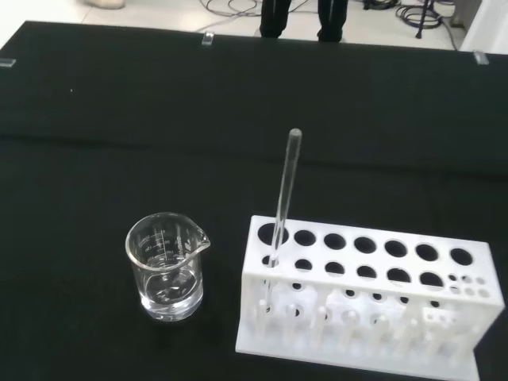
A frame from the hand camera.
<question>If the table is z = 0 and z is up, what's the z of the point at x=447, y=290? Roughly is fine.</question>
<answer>86mm</answer>
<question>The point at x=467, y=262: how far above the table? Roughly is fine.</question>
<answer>77mm</answer>
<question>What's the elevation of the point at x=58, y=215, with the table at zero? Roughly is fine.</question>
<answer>0mm</answer>
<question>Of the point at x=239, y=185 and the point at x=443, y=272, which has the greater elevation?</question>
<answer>the point at x=443, y=272</answer>
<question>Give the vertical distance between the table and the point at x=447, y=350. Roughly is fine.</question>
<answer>18mm</answer>
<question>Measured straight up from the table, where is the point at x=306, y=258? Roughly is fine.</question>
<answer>87mm</answer>
